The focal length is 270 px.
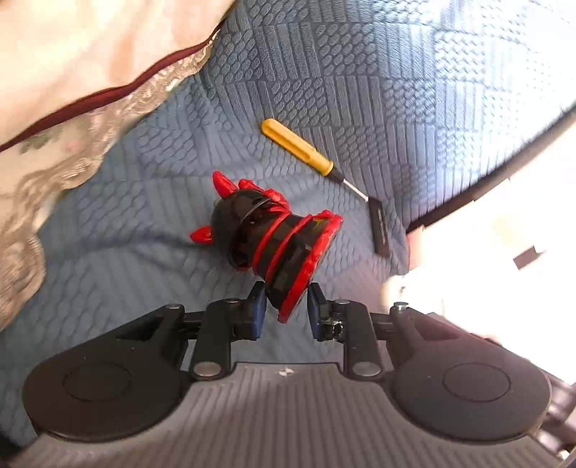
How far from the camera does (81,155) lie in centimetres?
13.4

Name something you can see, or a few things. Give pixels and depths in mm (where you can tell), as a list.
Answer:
- flat black bar [380, 225]: 332 mm
- blue quilted cover [324, 72]: 248 mm
- yellow-handled screwdriver [299, 148]: 293 mm
- cream lace-edged pillow [72, 90]

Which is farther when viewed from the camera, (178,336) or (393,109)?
(393,109)

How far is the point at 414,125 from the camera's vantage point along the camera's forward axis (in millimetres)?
276

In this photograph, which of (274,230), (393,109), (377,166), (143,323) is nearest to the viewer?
(143,323)

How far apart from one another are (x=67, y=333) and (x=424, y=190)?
40.0 centimetres

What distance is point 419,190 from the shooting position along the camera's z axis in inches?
13.19

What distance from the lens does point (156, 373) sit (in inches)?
2.13

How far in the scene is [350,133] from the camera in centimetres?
29.9

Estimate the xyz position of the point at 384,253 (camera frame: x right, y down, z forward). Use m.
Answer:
(0.117, 0.034, 0.320)

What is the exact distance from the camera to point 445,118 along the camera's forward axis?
0.256 meters

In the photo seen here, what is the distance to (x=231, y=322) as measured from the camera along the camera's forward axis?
9.3 cm

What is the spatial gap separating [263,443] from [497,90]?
1.150 ft

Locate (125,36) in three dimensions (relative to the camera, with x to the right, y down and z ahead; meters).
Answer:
(-0.083, -0.096, 0.093)

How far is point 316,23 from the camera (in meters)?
0.207

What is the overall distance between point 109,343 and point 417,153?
34.4cm

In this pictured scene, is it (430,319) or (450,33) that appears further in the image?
(450,33)

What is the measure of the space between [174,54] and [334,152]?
21.5 cm
